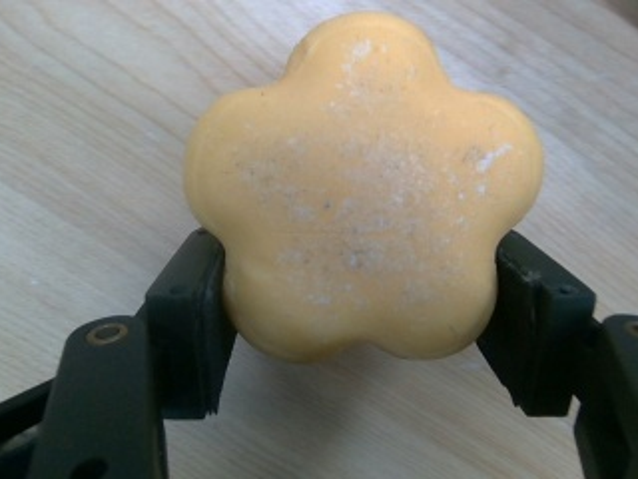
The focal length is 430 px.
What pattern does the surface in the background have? It has a pale wood grain pattern.
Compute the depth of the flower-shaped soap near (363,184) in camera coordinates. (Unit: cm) That's 7.0 centimeters.
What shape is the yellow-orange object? It is shaped like a flower with five rounded petals.
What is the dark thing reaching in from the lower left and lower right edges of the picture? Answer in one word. Gripper
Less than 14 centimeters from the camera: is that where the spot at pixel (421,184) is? Yes
